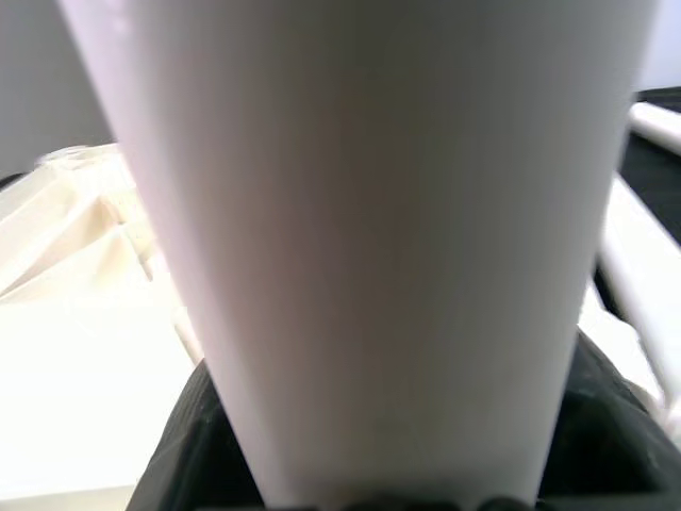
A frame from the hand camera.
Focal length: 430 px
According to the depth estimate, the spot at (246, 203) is 4.4 centimeters from the camera.
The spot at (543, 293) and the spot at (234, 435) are 4.7 centimeters apart.
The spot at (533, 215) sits 4.6 centimeters from the camera.
